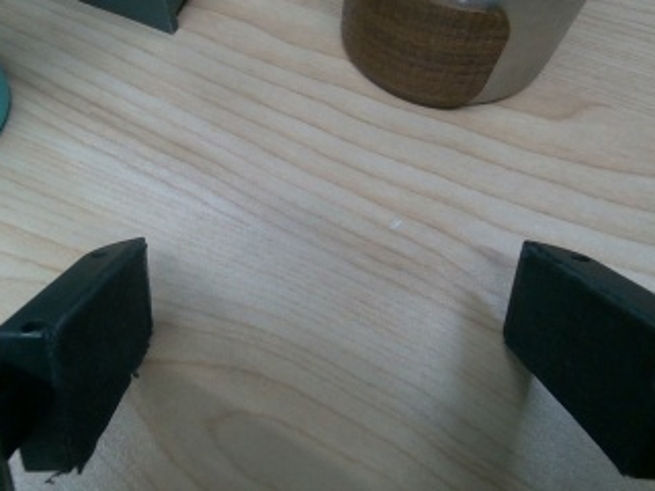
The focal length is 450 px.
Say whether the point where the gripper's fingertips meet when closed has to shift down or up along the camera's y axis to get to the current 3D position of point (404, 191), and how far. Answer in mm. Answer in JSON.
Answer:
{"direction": "up", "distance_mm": 23}

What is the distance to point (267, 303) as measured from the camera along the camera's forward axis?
103mm

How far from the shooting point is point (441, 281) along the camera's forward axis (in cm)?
11.0

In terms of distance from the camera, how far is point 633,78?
14.9 centimetres

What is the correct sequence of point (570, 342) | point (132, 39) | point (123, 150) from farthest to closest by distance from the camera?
point (132, 39)
point (123, 150)
point (570, 342)

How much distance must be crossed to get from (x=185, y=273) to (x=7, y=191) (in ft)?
0.185

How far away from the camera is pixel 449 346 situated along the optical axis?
0.337 feet

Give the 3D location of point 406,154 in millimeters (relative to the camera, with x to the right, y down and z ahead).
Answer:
(22, -26, 127)

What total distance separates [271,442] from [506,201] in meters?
0.085

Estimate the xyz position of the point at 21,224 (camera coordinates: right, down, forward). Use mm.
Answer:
(-79, -6, 107)

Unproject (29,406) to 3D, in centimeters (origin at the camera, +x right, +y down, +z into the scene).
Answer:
(-4.0, 2.2, 5.6)

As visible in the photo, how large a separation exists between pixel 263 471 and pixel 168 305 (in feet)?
0.137

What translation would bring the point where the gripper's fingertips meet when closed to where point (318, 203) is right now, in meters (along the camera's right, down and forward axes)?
(0.000, -0.020, 0.005)

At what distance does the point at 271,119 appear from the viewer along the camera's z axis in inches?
5.10

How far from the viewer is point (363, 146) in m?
0.128

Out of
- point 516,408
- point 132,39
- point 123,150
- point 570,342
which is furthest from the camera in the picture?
point 132,39

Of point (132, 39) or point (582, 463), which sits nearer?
point (582, 463)

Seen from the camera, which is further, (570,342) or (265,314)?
(265,314)

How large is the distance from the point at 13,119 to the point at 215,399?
0.340 feet

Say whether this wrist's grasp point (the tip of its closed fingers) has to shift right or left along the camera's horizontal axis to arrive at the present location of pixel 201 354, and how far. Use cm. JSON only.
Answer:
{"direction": "left", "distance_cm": 2.6}

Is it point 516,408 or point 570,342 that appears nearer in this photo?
point 570,342

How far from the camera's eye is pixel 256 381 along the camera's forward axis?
9.5 centimetres

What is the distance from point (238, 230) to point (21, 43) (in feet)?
0.342

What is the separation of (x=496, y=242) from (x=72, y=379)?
9.9 centimetres

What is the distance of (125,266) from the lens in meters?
0.075

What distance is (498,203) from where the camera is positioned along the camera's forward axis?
12.2 cm

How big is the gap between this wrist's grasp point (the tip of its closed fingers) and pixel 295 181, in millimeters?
28
